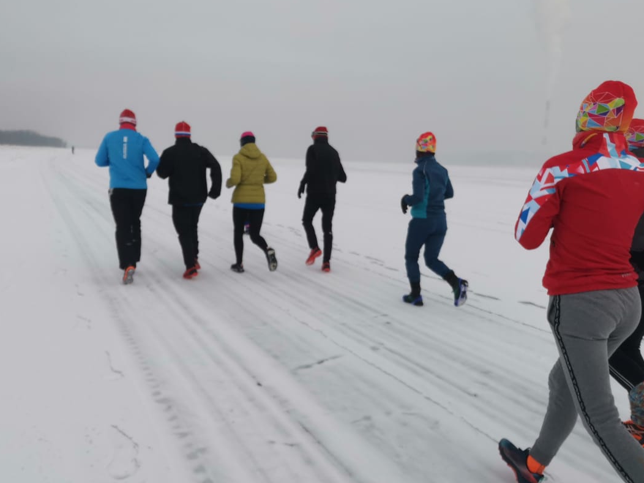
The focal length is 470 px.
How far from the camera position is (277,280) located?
6497 mm

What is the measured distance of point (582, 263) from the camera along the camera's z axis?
2126 mm

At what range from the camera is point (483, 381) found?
3.74 meters

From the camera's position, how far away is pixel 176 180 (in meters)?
6.36

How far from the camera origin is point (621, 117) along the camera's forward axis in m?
2.10

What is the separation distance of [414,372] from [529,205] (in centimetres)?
205

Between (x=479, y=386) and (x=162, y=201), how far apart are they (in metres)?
13.2

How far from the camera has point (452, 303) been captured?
567 cm

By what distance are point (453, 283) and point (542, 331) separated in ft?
3.38

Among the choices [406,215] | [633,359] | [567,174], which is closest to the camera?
[567,174]

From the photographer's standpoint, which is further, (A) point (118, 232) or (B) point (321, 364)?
(A) point (118, 232)

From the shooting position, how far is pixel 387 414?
321 cm

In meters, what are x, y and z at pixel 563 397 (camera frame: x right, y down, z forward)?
(1.16, 0.75, 2.34)

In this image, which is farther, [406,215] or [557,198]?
[406,215]

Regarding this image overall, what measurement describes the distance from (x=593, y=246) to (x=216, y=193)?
5.31 m

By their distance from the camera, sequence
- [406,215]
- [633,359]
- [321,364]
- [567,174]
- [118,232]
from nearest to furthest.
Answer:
[567,174] < [633,359] < [321,364] < [118,232] < [406,215]

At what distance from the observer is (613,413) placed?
6.89 ft

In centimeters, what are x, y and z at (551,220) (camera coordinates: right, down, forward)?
(103, -10, 217)

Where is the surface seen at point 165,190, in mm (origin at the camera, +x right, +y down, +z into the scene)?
(-6265, -2032, 18534)

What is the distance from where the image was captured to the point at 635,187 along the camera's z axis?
6.76 feet

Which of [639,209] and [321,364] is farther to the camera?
[321,364]

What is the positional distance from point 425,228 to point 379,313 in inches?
42.6

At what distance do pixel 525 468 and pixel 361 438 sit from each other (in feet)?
3.00
